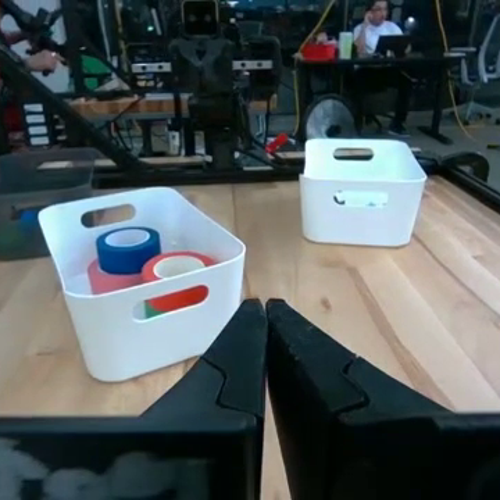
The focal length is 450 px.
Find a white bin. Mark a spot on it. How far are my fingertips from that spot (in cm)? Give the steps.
Where the fingertips would meet: pixel (273, 326), depth ≈ 10.9 cm
White bin: pixel (135, 340), depth ≈ 31.9 cm
Forward = object depth − fingertip depth = 31.9 − 10.9 = 21.0 cm
Right of the fingertips ≈ -7.7 cm
Down from the fingertips ≈ 4.6 cm
Distance = √(forward² + right² + down²) = √(21.0² + (-7.7)² + 4.6²) = 22.8 cm
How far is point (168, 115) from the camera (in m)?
1.723
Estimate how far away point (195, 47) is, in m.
0.536
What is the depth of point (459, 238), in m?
0.534
